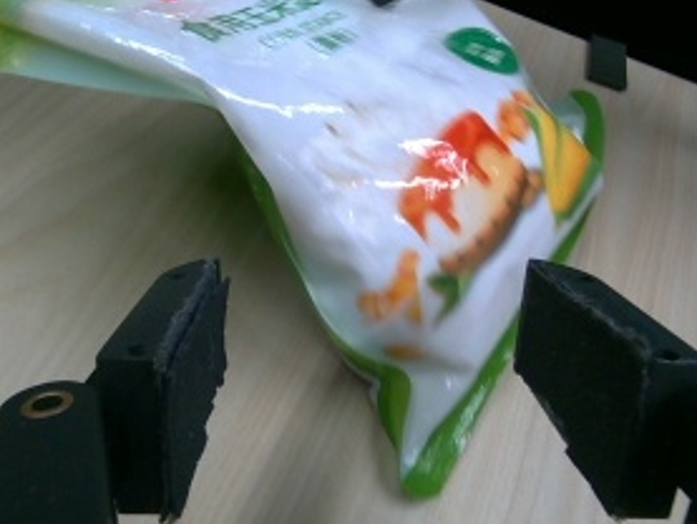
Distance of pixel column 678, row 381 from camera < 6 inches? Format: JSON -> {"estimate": true}
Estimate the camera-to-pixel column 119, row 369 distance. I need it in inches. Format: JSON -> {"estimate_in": 2.7}
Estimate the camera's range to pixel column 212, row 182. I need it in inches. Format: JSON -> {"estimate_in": 7.8}
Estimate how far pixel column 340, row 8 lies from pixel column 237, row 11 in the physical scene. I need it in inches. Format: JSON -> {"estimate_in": 1.2}
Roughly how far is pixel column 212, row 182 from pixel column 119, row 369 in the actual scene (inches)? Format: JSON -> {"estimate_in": 5.5}
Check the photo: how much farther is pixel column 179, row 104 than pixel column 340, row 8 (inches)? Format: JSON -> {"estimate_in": 2.4}
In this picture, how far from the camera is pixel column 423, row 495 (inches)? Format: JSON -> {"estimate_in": 5.9}
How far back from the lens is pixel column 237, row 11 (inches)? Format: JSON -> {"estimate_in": 5.6}
